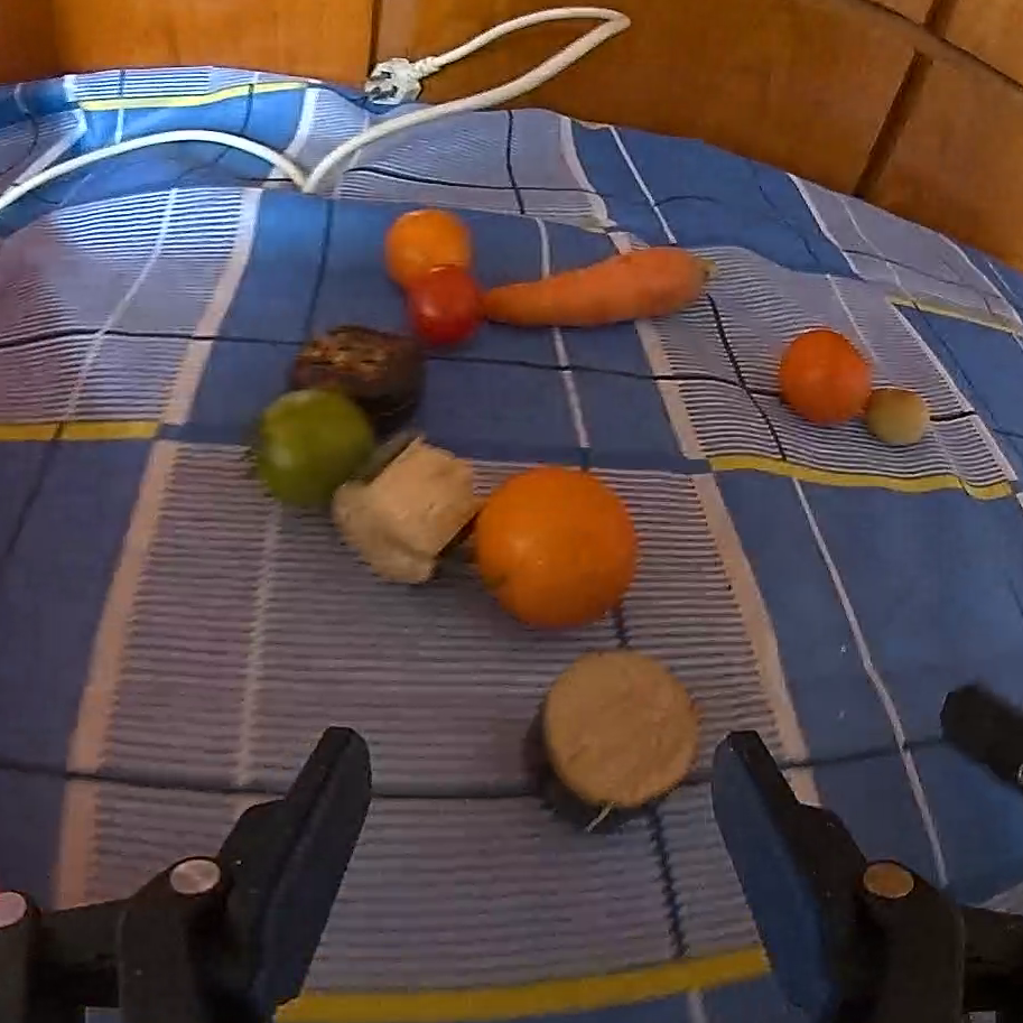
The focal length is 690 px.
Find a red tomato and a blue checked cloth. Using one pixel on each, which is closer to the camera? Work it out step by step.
Red tomato: at (442, 301), depth ≈ 22.6 cm
Blue checked cloth: at (167, 635), depth ≈ 15.0 cm
Compare the depths: 15.0 < 22.6
Closer to the camera: blue checked cloth
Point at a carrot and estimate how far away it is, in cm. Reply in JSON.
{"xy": [653, 281], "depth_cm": 25.9}
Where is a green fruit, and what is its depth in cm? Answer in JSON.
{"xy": [317, 438], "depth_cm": 16.7}
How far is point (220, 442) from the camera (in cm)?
18.9
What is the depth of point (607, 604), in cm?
16.6
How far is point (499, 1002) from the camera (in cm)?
11.7
